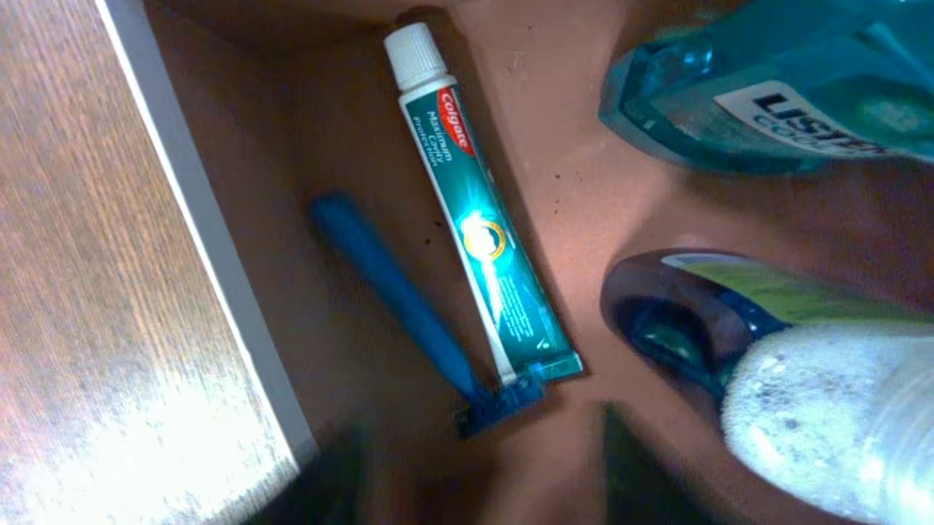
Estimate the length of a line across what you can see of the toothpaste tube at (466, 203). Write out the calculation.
Real span ≈ 14.2 cm
Edges: (391, 34), (544, 378)
Apparent span = √((544 − 391)² + (378 − 34)²) = 376 px
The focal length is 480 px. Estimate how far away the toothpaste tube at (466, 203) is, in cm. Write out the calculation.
Depth = focal length × real span ÷ apparent span = 480 × 14.2 ÷ 376 = 18.1 cm
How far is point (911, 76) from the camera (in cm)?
7.3
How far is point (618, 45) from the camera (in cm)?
18.2
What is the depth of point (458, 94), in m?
0.17
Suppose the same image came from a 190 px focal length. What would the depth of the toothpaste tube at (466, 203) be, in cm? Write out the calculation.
Depth = focal length × real span ÷ apparent span = 190 × 14.2 ÷ 376 = 7.2 cm
